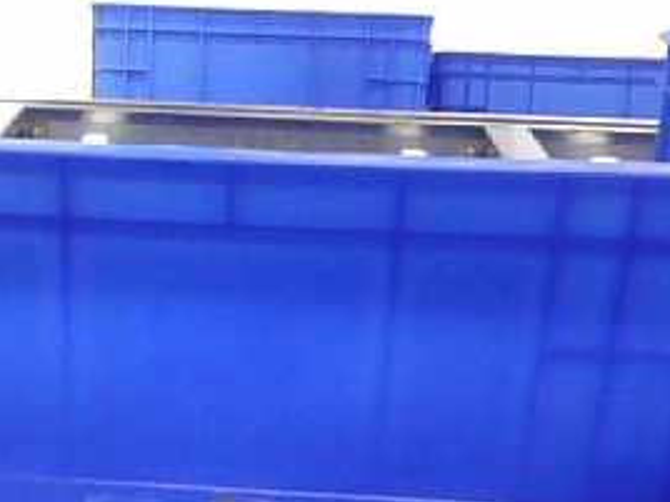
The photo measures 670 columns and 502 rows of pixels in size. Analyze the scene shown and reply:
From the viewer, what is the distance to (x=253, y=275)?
20.34 inches

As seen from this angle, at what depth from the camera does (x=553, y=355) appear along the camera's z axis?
1.759ft

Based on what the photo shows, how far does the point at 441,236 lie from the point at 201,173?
4.02 inches

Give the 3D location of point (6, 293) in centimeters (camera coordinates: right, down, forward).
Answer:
(-14.0, 1.8, 51.4)

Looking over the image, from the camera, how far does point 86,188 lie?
50.1 cm

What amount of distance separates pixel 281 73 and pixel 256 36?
0.056 meters

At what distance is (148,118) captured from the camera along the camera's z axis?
46.29 inches

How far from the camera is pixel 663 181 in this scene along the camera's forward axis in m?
0.515

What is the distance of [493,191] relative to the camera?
0.511m

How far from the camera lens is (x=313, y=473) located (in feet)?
1.800

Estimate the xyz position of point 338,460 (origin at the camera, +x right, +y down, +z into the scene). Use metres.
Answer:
(0.002, 0.093, 0.547)

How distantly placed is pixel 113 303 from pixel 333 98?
106.6 cm

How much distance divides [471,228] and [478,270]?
0.062 ft

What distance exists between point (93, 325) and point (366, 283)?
118 mm

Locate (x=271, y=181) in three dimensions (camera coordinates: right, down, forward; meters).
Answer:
(-0.026, -0.029, 0.504)

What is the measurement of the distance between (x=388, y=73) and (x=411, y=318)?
106.2cm

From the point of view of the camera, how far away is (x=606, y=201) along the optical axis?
51.6cm

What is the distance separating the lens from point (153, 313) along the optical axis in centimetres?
52.0
